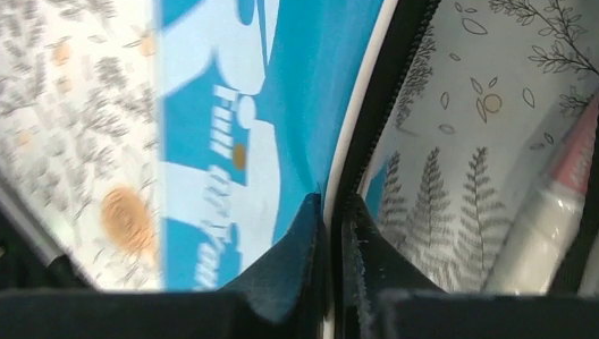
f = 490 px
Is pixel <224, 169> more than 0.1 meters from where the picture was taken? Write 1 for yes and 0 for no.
1

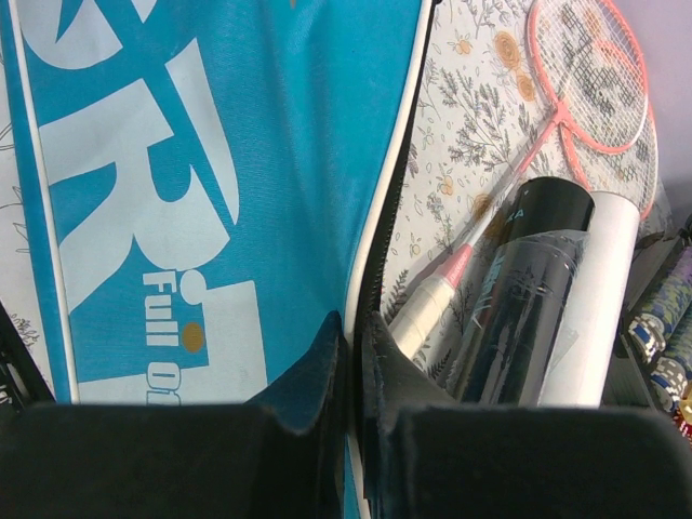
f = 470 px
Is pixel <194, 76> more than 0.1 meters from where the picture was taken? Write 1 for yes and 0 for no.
1

